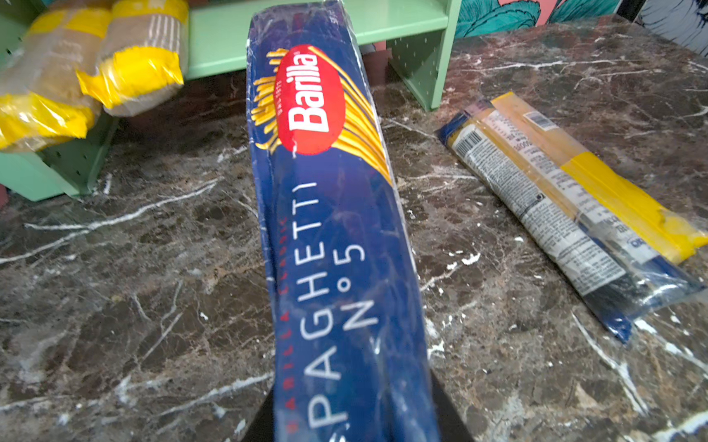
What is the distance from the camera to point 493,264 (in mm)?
275

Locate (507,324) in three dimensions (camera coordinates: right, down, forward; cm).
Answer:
(13.3, 8.3, 24.3)

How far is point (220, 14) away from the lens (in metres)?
0.361

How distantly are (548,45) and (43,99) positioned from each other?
2.386ft

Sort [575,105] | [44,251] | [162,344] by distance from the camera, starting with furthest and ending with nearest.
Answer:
[575,105], [44,251], [162,344]

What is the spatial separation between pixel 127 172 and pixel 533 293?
51.2cm

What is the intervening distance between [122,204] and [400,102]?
1.353 feet

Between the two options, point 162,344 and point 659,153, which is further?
point 659,153

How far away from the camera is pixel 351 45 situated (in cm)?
12.5

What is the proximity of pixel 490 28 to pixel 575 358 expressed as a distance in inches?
25.45

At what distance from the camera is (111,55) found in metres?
0.227

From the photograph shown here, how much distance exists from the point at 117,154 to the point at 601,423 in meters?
0.608

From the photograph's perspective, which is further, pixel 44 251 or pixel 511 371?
pixel 44 251

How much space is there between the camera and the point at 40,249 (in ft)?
1.056

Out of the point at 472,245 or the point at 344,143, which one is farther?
the point at 472,245

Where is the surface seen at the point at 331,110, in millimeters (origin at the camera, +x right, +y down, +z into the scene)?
(-8, -37, 99)

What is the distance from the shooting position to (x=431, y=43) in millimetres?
370

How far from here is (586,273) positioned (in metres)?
0.237

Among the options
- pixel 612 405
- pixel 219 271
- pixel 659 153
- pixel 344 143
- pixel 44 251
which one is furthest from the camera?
pixel 659 153

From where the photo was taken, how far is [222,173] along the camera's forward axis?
0.374 m

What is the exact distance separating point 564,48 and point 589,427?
0.593 metres

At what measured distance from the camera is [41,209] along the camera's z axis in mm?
358

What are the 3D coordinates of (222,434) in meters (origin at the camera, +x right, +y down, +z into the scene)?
(-0.098, 0.149, 0.214)
